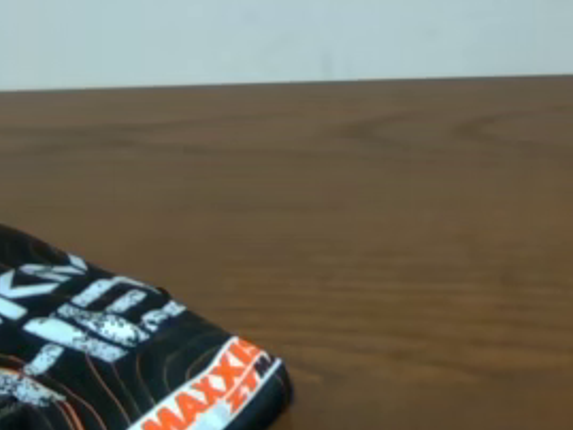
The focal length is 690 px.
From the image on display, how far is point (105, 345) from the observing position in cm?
31.1

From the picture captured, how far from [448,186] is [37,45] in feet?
1.28

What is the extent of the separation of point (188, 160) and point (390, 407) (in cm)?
26.7

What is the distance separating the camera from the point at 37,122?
0.59 m

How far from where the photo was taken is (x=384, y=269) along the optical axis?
15.15 inches

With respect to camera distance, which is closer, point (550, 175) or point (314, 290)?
point (314, 290)

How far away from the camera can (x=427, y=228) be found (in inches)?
16.27

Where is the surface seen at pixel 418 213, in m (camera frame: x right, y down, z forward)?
(0.083, -0.001, 0.427)

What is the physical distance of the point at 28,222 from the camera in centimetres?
46.2

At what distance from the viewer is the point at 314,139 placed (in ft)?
1.71

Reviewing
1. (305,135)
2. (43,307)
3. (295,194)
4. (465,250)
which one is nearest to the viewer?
(43,307)

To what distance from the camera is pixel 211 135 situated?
544mm

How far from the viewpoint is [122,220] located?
45.4 centimetres

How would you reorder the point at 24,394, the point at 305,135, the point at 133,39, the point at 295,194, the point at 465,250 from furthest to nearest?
1. the point at 133,39
2. the point at 305,135
3. the point at 295,194
4. the point at 465,250
5. the point at 24,394

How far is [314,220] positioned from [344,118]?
0.462 ft

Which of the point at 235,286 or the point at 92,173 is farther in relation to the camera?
the point at 92,173

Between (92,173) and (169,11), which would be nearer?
(92,173)

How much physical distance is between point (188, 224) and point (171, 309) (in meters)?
0.11

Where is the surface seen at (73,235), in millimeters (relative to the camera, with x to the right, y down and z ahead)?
(-130, 12, 445)

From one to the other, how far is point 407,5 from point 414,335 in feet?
1.06

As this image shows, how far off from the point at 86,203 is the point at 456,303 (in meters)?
0.26

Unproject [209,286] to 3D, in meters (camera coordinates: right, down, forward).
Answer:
(-0.041, 0.039, 0.389)

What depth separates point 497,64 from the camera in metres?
0.58
